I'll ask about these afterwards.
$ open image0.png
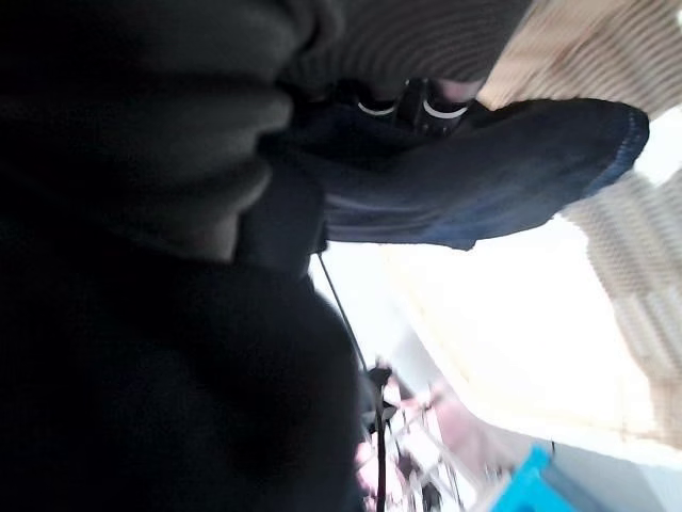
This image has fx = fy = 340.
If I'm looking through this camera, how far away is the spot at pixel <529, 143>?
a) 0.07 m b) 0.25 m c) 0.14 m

c

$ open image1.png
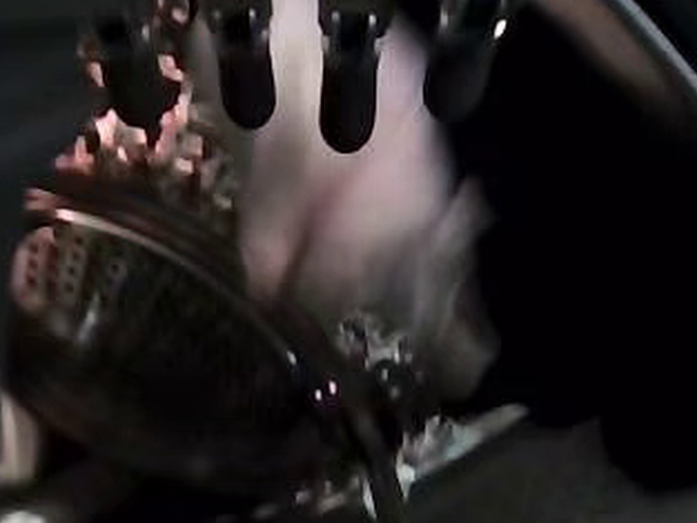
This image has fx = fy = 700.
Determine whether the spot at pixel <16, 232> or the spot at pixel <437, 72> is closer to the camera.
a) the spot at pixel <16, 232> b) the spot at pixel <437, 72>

a

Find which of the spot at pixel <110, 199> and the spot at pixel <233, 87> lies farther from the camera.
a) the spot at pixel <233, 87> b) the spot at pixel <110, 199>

b

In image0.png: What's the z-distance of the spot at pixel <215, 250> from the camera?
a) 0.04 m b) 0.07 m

b

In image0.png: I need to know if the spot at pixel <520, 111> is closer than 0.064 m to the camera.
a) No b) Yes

a

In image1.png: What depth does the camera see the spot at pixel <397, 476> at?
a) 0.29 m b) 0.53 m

b

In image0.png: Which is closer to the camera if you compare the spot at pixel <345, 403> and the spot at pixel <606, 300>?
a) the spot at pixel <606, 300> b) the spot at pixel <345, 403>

b

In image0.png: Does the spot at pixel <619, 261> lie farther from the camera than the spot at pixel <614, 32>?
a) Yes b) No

a

